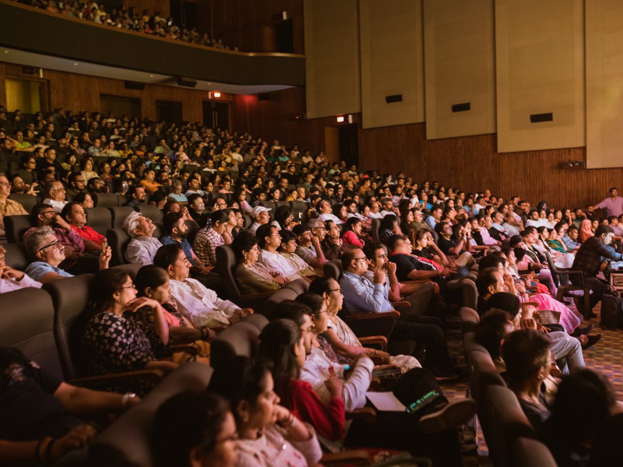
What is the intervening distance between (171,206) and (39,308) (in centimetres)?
284

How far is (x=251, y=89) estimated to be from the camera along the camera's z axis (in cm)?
1440

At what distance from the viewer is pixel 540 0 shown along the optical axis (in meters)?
10.9

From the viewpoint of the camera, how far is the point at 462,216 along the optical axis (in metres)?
7.56

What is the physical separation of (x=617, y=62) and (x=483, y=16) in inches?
108

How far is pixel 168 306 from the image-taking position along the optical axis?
2.67 m

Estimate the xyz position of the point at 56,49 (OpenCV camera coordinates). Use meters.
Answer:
(-4.41, -3.19, 9.57)

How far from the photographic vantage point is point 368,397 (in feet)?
6.69

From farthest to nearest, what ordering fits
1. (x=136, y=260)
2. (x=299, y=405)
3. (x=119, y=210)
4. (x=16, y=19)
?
(x=16, y=19) > (x=119, y=210) > (x=136, y=260) > (x=299, y=405)

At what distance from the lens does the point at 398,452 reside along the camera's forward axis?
1.80 metres

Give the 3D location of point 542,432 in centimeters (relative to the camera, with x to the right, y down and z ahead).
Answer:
(64, 55, 154)

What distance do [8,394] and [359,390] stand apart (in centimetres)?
106

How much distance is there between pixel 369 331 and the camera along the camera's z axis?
3.03 metres

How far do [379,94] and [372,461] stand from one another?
39.5 feet

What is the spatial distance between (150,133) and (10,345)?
953 cm

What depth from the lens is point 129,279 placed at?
2122mm

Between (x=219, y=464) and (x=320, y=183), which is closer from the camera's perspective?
(x=219, y=464)

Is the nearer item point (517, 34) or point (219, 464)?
point (219, 464)

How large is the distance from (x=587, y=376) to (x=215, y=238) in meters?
3.11

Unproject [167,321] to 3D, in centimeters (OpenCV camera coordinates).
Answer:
(-64, 39, 248)

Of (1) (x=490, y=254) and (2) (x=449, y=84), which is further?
(2) (x=449, y=84)

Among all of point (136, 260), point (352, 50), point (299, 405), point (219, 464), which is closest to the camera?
point (219, 464)

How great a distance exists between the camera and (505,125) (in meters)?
11.5
